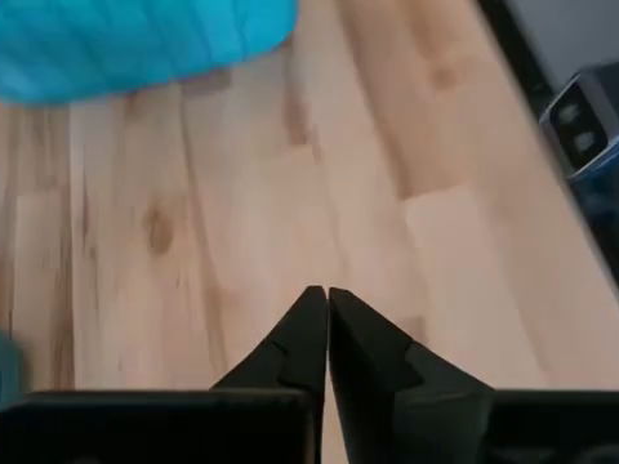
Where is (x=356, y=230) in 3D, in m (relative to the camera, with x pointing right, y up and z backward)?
(0.028, 0.001, -0.257)

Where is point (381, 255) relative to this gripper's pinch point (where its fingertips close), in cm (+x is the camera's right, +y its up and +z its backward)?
(3.6, 0.6, -14.0)

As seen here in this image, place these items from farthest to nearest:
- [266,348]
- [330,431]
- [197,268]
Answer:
[197,268]
[330,431]
[266,348]

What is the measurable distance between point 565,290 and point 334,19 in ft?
0.791

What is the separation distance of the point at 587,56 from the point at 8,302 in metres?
0.417

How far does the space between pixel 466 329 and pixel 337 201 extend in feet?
0.345

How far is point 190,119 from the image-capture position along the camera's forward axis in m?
0.301

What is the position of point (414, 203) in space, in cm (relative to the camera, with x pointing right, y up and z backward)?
(6.4, 1.8, -25.8)

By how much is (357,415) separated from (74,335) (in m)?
0.243

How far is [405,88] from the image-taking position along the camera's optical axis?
11.26 inches

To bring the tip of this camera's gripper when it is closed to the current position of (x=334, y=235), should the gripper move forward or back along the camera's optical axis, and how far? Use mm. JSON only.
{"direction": "forward", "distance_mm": 148}

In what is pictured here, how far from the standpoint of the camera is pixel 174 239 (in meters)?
0.271

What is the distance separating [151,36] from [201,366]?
0.697ft

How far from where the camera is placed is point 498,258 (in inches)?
9.47

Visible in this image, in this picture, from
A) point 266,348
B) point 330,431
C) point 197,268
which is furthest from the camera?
point 197,268

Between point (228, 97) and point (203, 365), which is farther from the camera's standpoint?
point (228, 97)

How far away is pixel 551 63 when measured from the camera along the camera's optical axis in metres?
0.279

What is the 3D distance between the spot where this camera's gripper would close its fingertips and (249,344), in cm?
14.7

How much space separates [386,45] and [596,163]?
15.7 centimetres

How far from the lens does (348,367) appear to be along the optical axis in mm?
81

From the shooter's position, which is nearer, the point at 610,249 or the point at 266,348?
the point at 266,348

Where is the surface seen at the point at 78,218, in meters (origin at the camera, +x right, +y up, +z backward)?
(-0.162, 0.009, -0.286)

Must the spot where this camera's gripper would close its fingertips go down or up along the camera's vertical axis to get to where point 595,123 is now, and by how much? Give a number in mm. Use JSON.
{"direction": "up", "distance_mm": 75}

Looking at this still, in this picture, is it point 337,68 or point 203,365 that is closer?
point 203,365

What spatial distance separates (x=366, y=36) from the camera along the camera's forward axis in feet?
1.001

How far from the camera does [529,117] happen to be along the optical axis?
0.267m

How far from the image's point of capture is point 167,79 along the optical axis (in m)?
0.310
